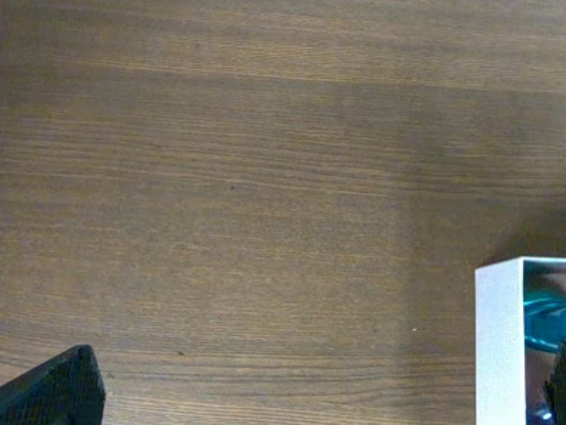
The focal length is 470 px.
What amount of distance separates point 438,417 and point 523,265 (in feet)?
0.457

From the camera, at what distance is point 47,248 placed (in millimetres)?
416

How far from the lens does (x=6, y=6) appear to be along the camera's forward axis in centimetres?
47.4

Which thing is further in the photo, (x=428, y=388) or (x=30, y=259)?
(x=30, y=259)

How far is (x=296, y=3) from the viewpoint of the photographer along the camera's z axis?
44.4 centimetres

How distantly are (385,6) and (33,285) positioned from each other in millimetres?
401

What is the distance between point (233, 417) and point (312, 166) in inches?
8.40

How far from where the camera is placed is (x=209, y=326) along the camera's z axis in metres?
0.387

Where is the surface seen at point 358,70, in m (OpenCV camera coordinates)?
(0.070, -0.131, 0.423)

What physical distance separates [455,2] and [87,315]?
435 millimetres

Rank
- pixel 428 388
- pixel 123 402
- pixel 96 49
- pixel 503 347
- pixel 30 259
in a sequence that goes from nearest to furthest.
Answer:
1. pixel 503 347
2. pixel 428 388
3. pixel 123 402
4. pixel 30 259
5. pixel 96 49

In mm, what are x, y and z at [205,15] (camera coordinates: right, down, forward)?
(-74, -190, 451)

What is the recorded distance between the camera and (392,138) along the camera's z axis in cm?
40.5

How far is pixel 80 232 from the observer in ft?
1.365

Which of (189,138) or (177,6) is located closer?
(189,138)

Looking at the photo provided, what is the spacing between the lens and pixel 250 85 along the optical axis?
43.0 cm

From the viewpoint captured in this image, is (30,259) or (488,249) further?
(30,259)

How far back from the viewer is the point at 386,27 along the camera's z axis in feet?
1.409

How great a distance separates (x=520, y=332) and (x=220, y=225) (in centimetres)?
24.7

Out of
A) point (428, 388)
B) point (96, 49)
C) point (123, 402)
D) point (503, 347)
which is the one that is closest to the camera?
point (503, 347)

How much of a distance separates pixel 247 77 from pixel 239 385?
10.54 inches

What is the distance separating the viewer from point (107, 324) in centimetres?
39.6

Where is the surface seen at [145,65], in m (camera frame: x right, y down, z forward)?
(-0.128, -0.138, 0.446)
